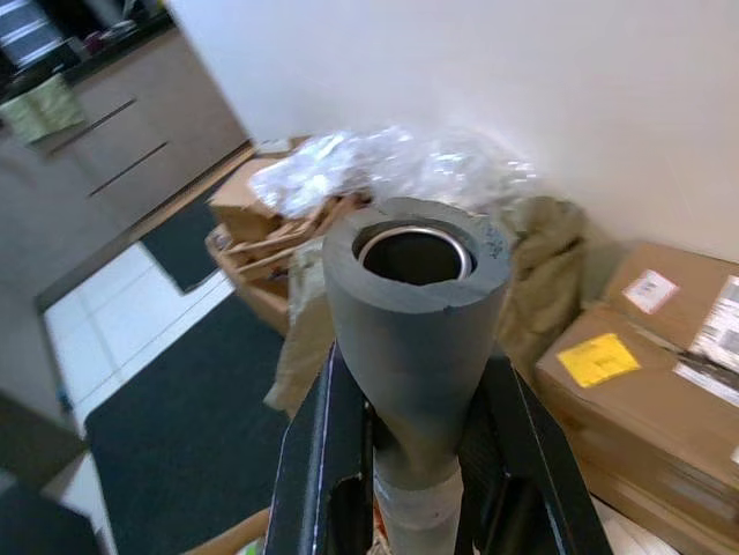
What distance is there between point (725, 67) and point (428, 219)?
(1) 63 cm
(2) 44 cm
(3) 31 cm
(1)
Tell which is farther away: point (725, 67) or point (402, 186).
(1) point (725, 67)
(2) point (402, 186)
(2)
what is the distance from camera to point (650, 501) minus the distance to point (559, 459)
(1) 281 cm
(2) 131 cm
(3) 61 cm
(3)
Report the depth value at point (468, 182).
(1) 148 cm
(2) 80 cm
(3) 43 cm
(2)
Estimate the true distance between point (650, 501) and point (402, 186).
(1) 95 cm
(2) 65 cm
(2)
